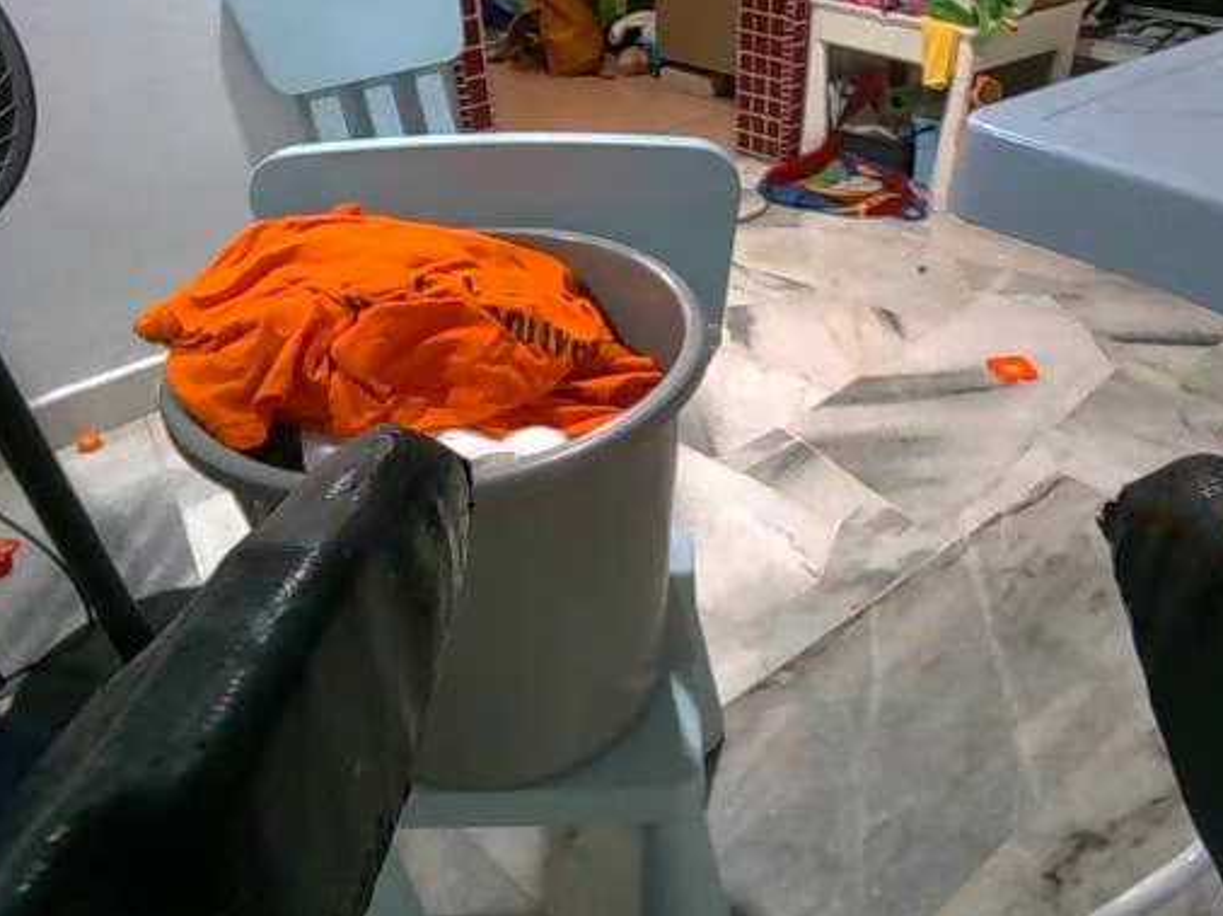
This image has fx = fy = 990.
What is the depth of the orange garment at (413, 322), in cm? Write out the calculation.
Real size: about 27.9 cm
Endpoints: (141, 334), (600, 314)
Size in pixels = sqrt((600 - 141)^2 + (334 - 314)^2) = 459 px
Depth = focal length * real size / size in pixels = 990 * 27.9 / 459 = 60.2 cm
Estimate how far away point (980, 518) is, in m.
1.402
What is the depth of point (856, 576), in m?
1.309
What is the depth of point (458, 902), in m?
0.955
